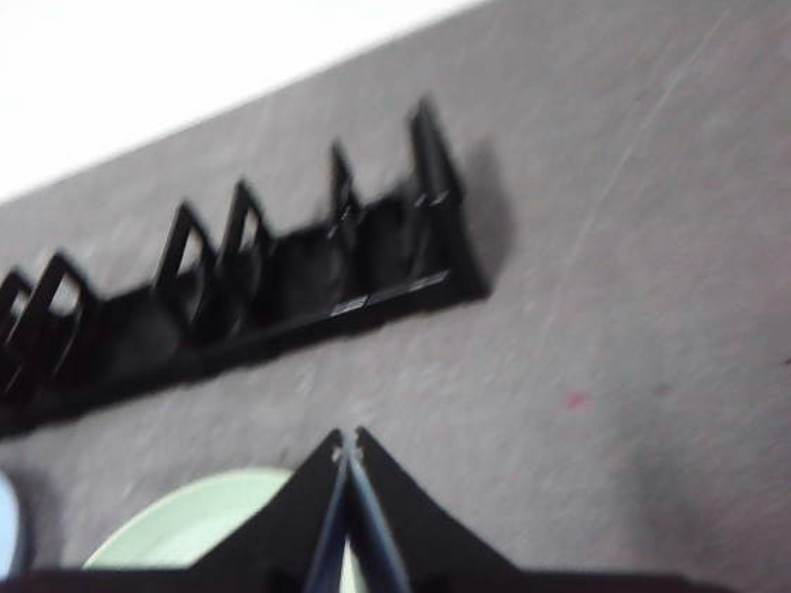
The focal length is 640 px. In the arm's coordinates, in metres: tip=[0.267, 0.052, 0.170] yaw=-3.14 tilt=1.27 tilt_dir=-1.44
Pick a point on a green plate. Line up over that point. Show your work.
Green plate: at (204, 522)
Spot straight below the gripper: below the image
Error right in the image ≈ -0.143 m
Error up in the image ≈ 0.104 m
Image right, in the arm's axes = (cos(yaw), sin(yaw)) = (cos(-3.14), sin(-3.14)) = (-1.000, -0.002)
Image up, in the arm's axes = (-sin(yaw), cos(yaw)) = (0.002, -1.000)
Move = error right · image right + error up · image up = -0.143 · (-1.000, -0.002) + 0.104 · (0.002, -1.000) = (0.143, -0.104) m
New position = tip + move = (0.267, 0.052) + (0.143, -0.104) = (0.410, -0.052) m
Distance to move = √(0.143² + (-0.104)²) = 0.177 m
Lined up to begin with (within 0.02 m)? 0.177 ≥ 0.02, so no
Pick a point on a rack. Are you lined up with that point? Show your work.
Rack: at (198, 303)
Spot straight below the gripper: below the image
Error right in the image ≈ -0.164 m
Error up in the image ≈ 0.265 m
Image right, in the arm's axes = (cos(yaw), sin(yaw)) = (cos(-3.14), sin(-3.14)) = (-1.000, -0.002)
Image up, in the arm's axes = (-sin(yaw), cos(yaw)) = (0.002, -1.000)
Move = error right · image right + error up · image up = -0.164 · (-1.000, -0.002) + 0.265 · (0.002, -1.000) = (0.165, -0.265) m
New position = tip + move = (0.267, 0.052) + (0.165, -0.265) = (0.432, -0.213) m
Distance to move = √(0.165² + (-0.265)²) = 0.312 m
Lined up (within 0.02 m)? 0.312 ≥ 0.02, so no
